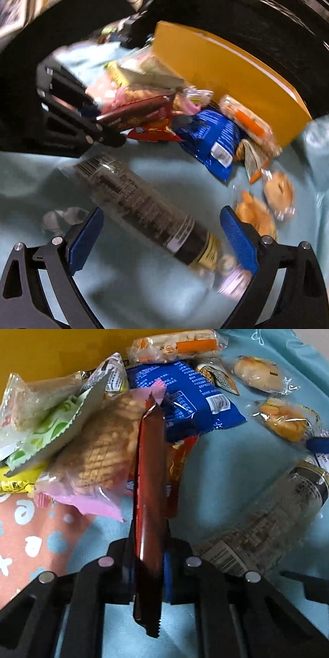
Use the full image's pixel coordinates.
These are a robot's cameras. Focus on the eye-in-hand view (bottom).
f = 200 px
Tell me the distance from the camera to the spot at pixel (x=274, y=421). [cm] Digits only.
16.8
nearer the camera? the slim dark-red snack bar at (x=150, y=476) or the spot at pixel (x=172, y=374)
slim dark-red snack bar at (x=150, y=476)
Could you figure out which of the teal cloth at (x=227, y=476) and the spot at pixel (x=138, y=600) is farther away?
teal cloth at (x=227, y=476)
For this image, is the blue packet at (x=190, y=401) less than 7.6 centimeters away from the camera? Answer yes or no.
No.
When you look at this picture and think about how far things are from the camera, which would you say is nearer, the big yellow box at (x=85, y=344) or the spot at pixel (x=31, y=452)?
spot at pixel (x=31, y=452)
how far away is the spot at pixel (x=277, y=331) from the camera in this shot
[cm] Digits only.
24.3
If I drew a straight line from the slim dark-red snack bar at (x=150, y=476) to the spot at pixel (x=31, y=452), how long would it be, in cm? Digits only.
7.0
